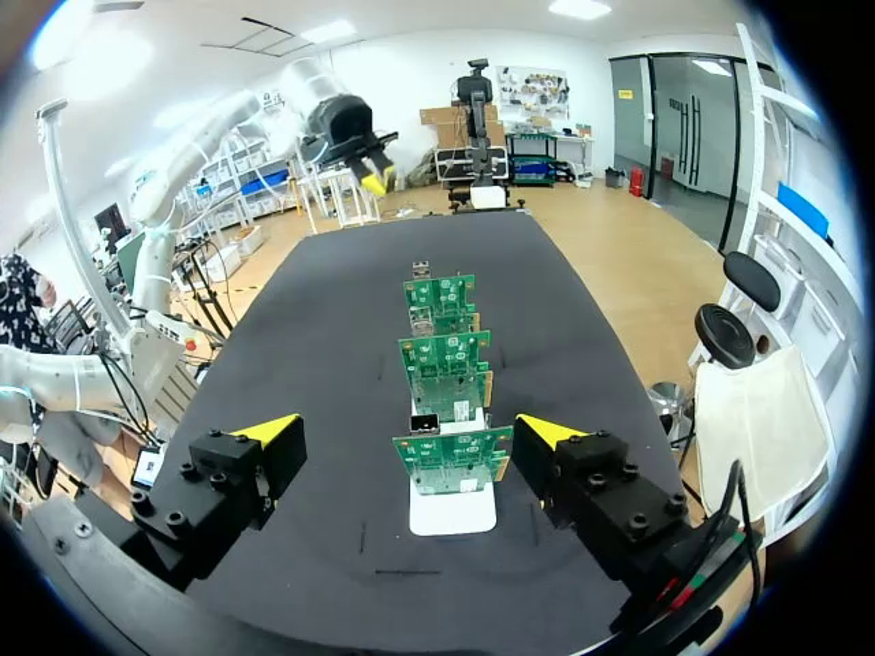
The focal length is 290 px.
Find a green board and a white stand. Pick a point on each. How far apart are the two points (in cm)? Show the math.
Green board: pixel (439, 308), depth ≈ 27.8 cm
White stand: pixel (460, 513), depth ≈ 21.6 cm
Offset in the image plane ≈ 18.7 cm
Depth offset = 27.8 - 21.6 = 6.2 cm
Total distance = √(offset in the image plane² + depth offset²) = √(18.7² + 6.2²) = 19.7 cm
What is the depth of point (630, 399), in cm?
27.3
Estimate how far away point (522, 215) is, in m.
0.719
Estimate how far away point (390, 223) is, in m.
0.783
